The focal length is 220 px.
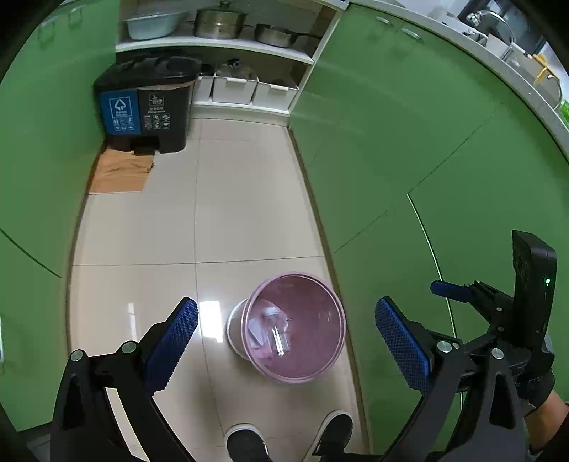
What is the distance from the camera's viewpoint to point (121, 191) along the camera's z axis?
638 millimetres

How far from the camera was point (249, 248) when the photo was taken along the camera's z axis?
2.379 ft

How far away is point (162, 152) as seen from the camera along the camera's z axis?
77.4 cm

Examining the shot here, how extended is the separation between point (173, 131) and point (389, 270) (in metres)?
0.893

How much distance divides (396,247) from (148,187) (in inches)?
33.07

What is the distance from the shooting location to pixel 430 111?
0.340 metres

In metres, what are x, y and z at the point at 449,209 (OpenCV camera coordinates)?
(0.321, -0.061, 0.343)

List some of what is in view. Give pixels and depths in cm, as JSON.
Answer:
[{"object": "narrow floor", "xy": [242, 213], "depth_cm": 77.5}, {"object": "pink waste bin", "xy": [338, 330], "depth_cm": 41.1}]

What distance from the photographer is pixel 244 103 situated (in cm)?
94.2

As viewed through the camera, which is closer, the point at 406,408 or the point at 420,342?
the point at 420,342

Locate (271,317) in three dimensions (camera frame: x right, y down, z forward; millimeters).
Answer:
(-42, 203, 551)

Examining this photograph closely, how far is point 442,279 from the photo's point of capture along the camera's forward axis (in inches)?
14.28

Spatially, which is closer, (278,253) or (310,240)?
(278,253)

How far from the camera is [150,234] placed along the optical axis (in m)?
0.625

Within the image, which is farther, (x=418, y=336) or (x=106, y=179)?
(x=106, y=179)

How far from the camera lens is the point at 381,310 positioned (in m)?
0.100

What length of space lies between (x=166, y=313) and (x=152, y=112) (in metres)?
0.691

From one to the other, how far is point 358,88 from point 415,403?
92.5 centimetres
